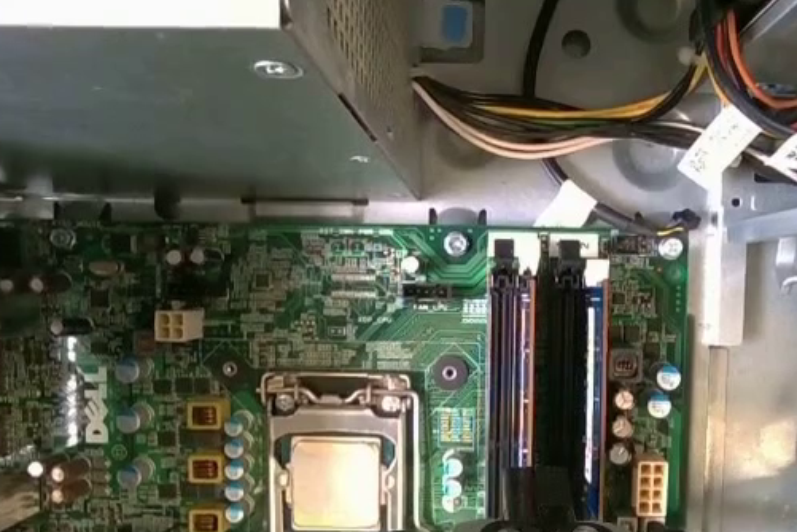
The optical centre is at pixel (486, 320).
- Give the 3D coordinates of the CPU socket relative to the camera origin, in cm, with the axis convention x right, y down, z forward.
= [-4.7, 3.7, 21.1]
- What are the camera-frame x, y, z coordinates of the square silver processor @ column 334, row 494, in cm? The axes are x right, y down, z forward.
= [-5.1, 5.9, 21.2]
